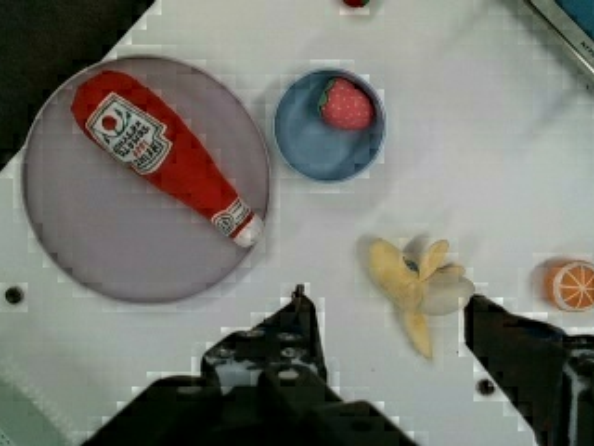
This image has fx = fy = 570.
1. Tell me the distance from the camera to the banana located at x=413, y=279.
Roughly 0.610 m
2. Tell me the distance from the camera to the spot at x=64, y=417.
Roughly 0.605 m
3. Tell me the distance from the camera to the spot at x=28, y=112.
Roughly 1.305 m
